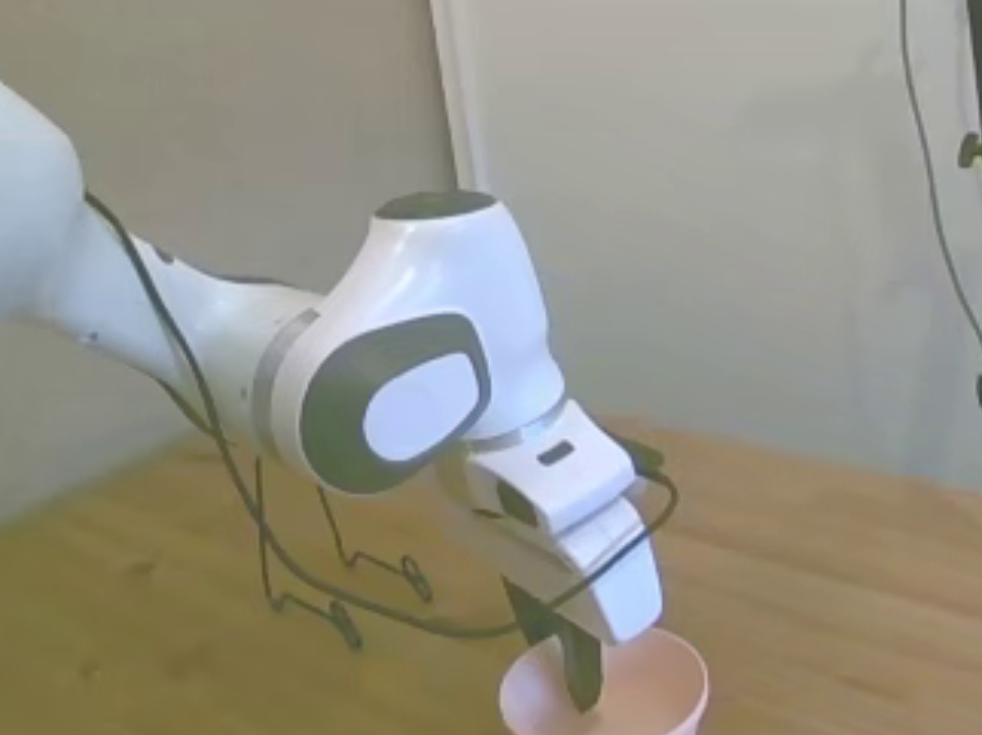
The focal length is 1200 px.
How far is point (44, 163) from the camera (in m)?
0.47
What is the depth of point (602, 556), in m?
0.64
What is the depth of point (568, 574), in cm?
67.0
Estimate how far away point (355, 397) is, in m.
0.58
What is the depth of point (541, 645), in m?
0.77
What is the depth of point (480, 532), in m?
0.75
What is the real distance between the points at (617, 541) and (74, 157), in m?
0.34
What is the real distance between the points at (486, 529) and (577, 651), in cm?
9.1
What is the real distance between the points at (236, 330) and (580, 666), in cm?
29.7
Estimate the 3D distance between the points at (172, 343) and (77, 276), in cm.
7.3
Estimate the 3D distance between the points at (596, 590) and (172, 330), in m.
0.27
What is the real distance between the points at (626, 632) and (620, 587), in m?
0.03
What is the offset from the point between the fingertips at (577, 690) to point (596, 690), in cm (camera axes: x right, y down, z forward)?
1.1, -0.8, -2.2
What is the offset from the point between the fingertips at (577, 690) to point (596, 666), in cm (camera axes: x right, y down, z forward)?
1.0, -2.7, -3.0
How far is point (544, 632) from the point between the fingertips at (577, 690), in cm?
4.5
